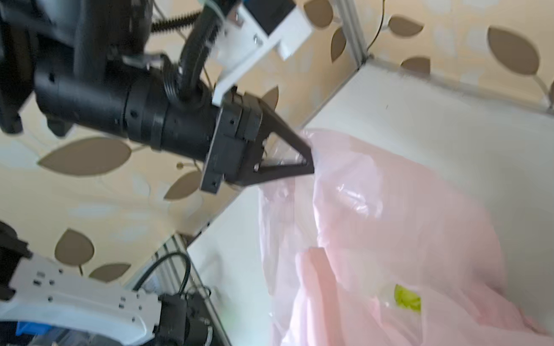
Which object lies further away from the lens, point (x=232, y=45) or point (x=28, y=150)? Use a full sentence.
Of point (x=232, y=45) and point (x=28, y=150), the one sitting further away is point (x=28, y=150).
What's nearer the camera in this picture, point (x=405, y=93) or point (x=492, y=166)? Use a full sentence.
Between point (x=405, y=93) and point (x=492, y=166), the one that comes first in depth is point (x=492, y=166).
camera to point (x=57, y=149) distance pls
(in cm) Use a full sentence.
Relative to the camera, point (x=57, y=149) sits at a depth of 64.6 centimeters.
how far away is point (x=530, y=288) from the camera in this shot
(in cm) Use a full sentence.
The range from the camera to point (x=530, y=288) is 34.5 centimeters.
